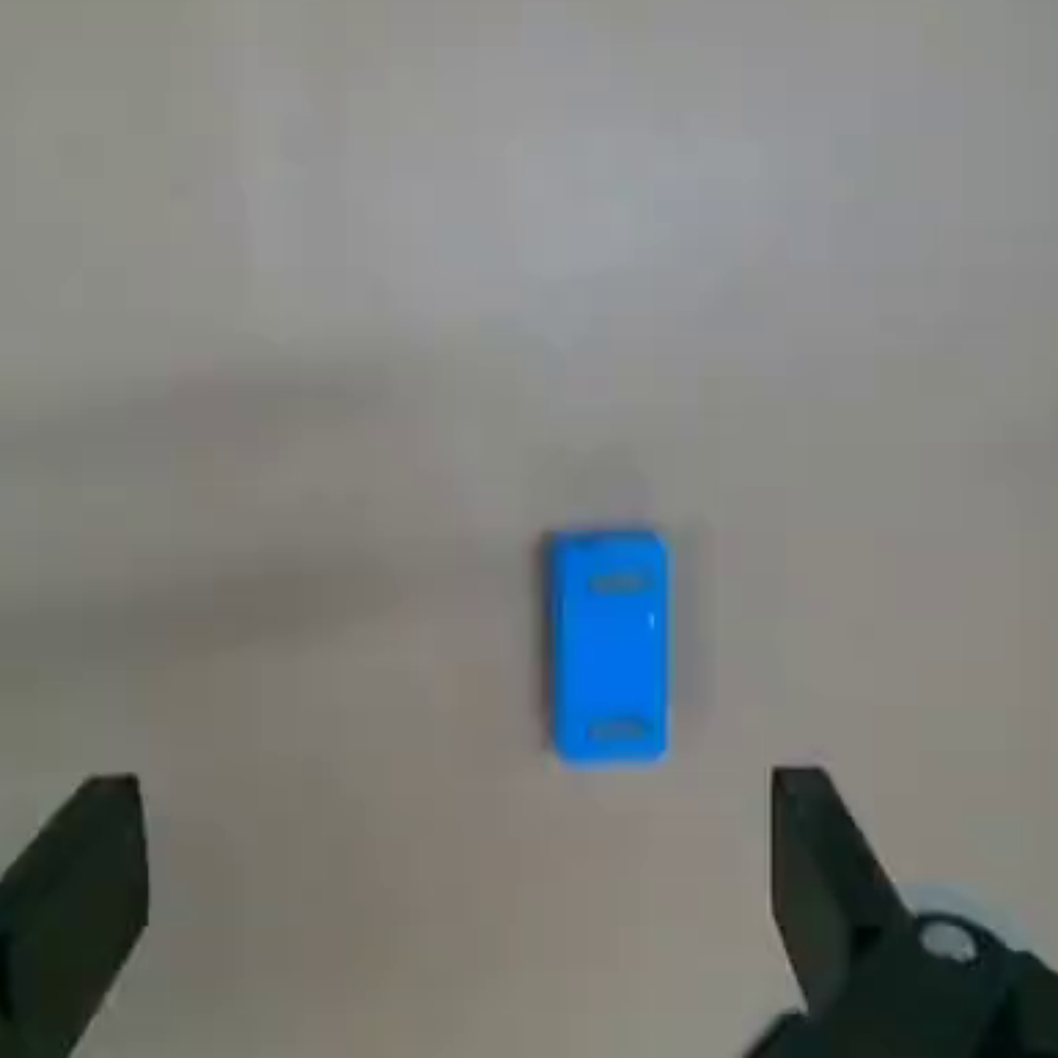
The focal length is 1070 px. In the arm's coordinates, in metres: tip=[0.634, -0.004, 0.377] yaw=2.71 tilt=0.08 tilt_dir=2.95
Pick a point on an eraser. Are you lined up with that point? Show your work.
Eraser: at (605, 641)
Spot straight below the gripper: (451, 445)
Offset right in the image ~ 0.071 m
Offset up in the image ~ -0.090 m
Image right, in the arm's axes = (cos(yaw), sin(yaw)) = (cos(2.71), sin(2.71)) = (-0.908, 0.418)
Image up, in the arm's axes = (-sin(yaw), cos(yaw)) = (-0.418, -0.908)
Move = offset right * image right + offset up * image up = 0.071 * (-0.908, 0.418) + (-0.090) * (-0.418, -0.908) = (-0.027, 0.111) m
Target = tip + move = (0.634, -0.004) + (-0.027, 0.111) = (0.607, 0.107) m
Distance to move = sqrt((-0.027)**2 + 0.111**2) = 0.114 m
Lined up (within 0.02 m)? 0.114 >= 0.02, so no
